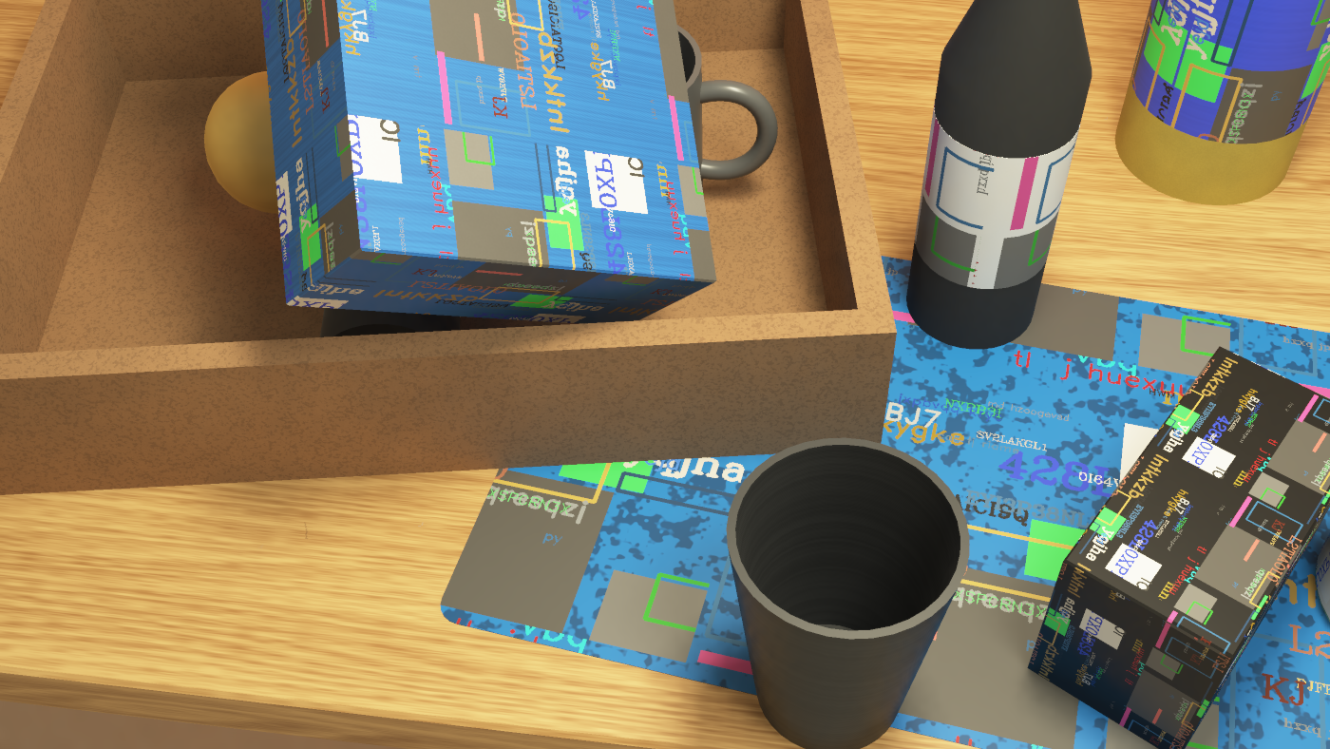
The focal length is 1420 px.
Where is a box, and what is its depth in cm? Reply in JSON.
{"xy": [1189, 551], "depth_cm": 49.2}
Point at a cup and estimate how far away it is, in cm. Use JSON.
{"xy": [842, 571], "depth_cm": 53.7}
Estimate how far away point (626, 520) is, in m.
0.600
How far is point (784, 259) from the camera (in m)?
0.695
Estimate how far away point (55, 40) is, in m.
0.708
